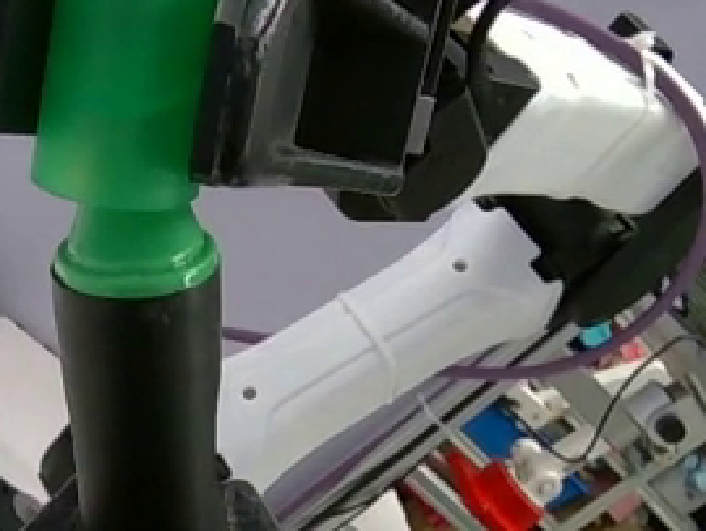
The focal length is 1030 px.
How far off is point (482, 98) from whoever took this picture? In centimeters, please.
Its depth is about 33.0 cm.

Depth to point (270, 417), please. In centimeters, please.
About 48.3 cm.

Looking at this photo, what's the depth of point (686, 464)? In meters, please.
Depth: 4.266 m.

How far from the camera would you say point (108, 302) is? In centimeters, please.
Roughly 9.3 cm.

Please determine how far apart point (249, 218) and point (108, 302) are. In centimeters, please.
I get 67.5 cm.

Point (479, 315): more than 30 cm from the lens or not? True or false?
true

